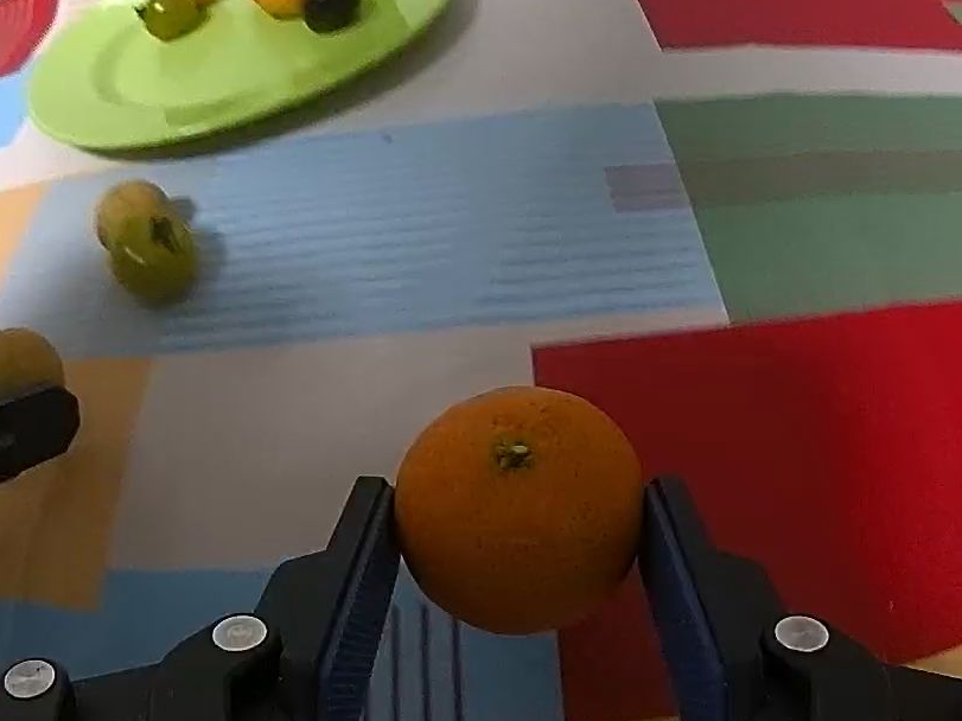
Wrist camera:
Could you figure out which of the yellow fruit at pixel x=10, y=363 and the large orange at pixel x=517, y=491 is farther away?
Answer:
The yellow fruit.
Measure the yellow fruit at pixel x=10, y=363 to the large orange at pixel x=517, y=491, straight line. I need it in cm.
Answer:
13 centimeters.
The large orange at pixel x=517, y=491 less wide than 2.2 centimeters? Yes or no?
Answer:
No.
